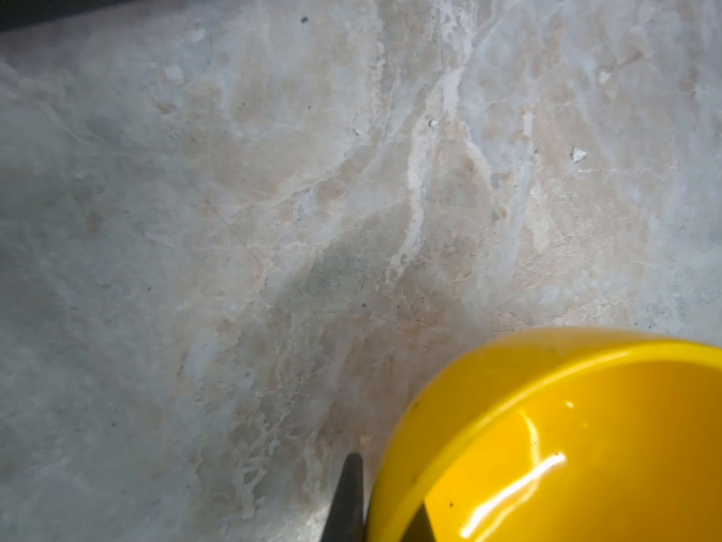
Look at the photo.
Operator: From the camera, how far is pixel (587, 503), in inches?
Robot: 4.1 inches.
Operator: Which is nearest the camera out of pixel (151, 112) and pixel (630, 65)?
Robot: Pixel (151, 112).
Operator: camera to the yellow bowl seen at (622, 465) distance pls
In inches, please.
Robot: 3.9 inches.
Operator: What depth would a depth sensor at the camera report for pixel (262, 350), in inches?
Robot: 4.6 inches.
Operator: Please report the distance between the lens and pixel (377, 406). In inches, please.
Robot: 4.9 inches.
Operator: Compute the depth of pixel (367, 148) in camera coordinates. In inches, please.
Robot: 5.2 inches.
